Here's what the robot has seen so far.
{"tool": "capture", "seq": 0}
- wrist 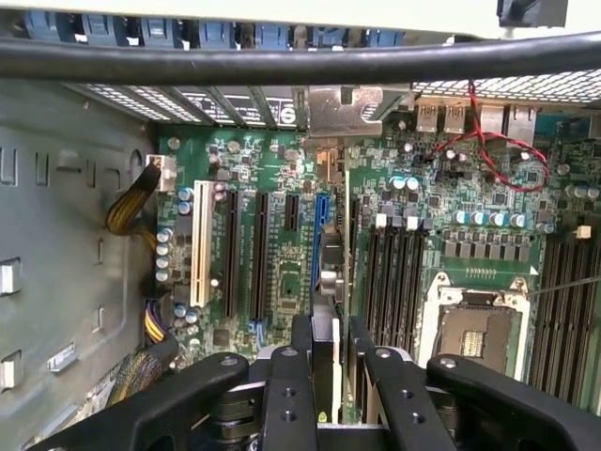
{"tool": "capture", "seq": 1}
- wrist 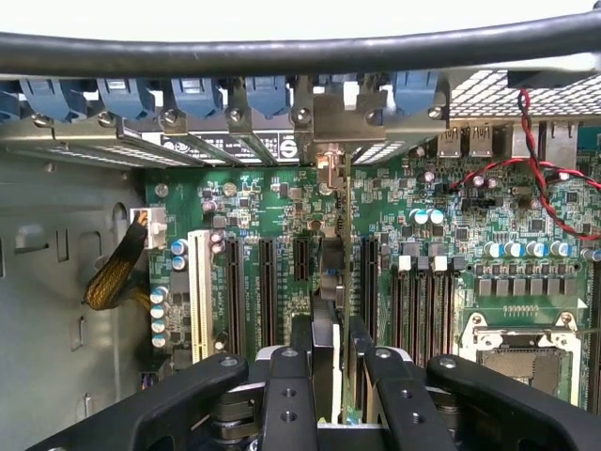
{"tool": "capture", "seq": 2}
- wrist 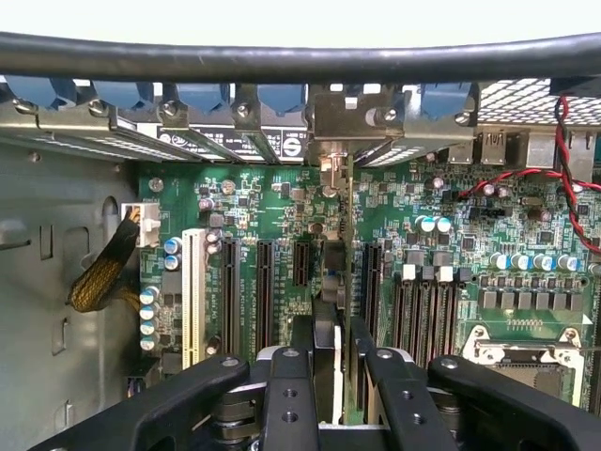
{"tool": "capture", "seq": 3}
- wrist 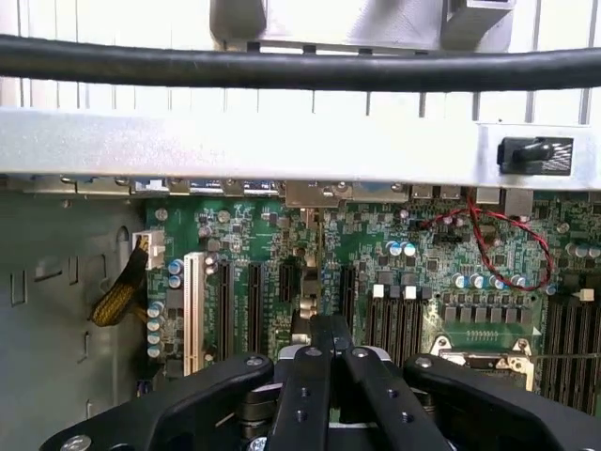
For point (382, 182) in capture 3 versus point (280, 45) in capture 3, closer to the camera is point (382, 182) in capture 3.
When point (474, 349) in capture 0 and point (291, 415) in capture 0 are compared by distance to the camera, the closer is point (291, 415) in capture 0.
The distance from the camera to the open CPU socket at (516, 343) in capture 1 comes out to 228 millimeters.
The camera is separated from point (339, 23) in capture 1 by 70 millimeters.
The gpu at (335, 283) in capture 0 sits 150 millimeters from the camera.
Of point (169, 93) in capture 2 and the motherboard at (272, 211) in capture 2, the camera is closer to point (169, 93) in capture 2.
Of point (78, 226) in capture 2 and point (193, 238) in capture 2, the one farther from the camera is point (193, 238) in capture 2.
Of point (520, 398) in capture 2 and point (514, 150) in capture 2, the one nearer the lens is point (520, 398) in capture 2.
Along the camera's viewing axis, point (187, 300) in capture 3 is 239 millimeters out.
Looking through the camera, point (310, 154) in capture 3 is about 93 millimeters away.
